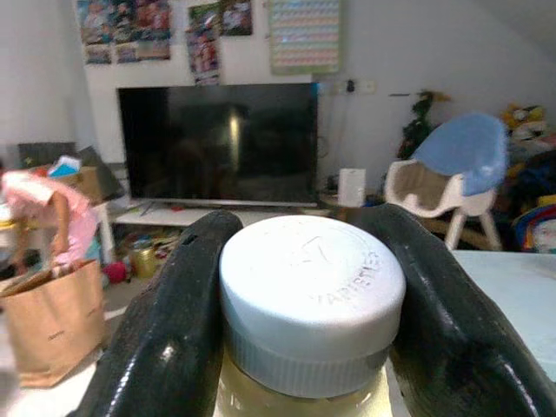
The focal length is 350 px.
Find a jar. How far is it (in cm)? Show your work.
Pixel: (308, 321)
Endpoints: (223, 315), (398, 317)
Apparent size = √((398 − 223)² + (317 − 315)²) = 175 px
Physical size ≈ 3.1 cm
Distance from the camera = focal length × physical size ÷ apparent size = 350 × 3.1 ÷ 175 = 6.2 cm
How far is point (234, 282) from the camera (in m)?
0.063
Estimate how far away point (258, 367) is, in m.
0.065
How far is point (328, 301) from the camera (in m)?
0.062
